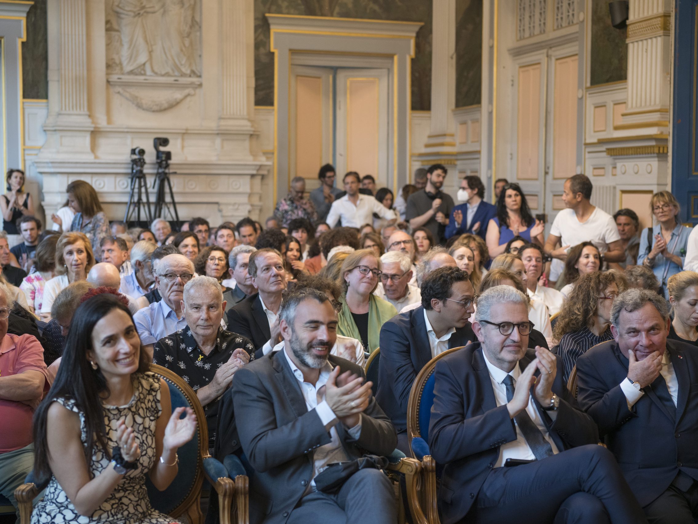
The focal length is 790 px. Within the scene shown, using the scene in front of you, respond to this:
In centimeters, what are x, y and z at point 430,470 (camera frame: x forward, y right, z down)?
(260, 27, 68)

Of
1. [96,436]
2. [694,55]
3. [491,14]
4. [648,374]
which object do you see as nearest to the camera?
[96,436]

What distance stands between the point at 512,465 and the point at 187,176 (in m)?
8.46

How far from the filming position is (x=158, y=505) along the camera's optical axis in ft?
8.66

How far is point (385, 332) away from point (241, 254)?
1.61 m

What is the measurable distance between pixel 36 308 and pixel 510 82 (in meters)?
7.07

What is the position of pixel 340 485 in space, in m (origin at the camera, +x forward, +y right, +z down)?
(2.48, -0.03, 0.70)

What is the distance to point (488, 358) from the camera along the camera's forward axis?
2710 millimetres

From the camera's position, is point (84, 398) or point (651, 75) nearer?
point (84, 398)

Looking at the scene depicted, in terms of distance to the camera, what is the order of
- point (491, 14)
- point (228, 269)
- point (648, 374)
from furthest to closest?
1. point (491, 14)
2. point (228, 269)
3. point (648, 374)

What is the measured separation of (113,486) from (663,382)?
6.27 feet

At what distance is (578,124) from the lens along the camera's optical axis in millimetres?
8764

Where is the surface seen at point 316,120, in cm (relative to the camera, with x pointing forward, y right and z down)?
(1171, -48, -209)

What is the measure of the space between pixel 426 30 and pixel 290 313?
9.79 meters

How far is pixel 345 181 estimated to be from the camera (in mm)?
9000

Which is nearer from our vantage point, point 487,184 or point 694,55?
point 694,55

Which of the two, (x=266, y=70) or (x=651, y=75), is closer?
(x=651, y=75)

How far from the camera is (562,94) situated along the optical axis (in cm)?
926

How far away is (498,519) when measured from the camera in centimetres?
254

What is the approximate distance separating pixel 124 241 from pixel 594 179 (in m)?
4.99

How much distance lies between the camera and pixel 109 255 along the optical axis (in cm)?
547

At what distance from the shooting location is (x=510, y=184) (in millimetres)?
6914

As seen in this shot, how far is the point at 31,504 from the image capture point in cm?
238
